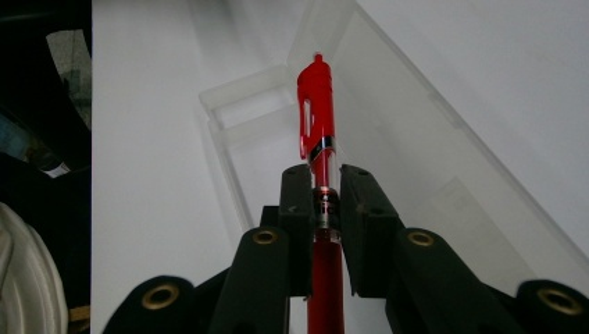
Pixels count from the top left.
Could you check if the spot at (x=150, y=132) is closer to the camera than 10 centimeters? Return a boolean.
False
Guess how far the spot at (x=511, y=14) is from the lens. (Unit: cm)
27.0 centimeters
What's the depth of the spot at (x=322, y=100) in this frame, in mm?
111 millimeters
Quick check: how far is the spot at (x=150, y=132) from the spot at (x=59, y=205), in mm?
153 millimeters
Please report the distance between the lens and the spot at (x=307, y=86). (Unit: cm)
11.9 centimeters
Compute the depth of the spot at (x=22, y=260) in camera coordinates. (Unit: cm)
26.1 centimeters
